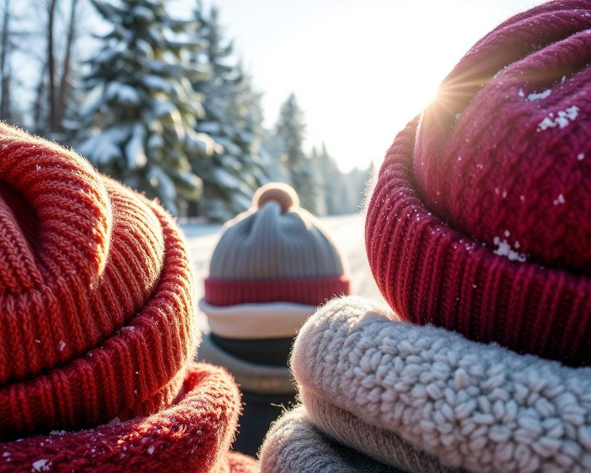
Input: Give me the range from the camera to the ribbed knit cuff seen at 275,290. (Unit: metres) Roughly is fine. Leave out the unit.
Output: 0.98
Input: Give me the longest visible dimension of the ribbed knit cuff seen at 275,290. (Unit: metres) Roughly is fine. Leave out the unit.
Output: 0.21
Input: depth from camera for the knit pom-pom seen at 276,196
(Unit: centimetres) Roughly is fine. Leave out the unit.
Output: 109
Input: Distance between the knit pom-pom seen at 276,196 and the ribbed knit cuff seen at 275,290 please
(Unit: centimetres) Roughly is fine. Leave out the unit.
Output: 18
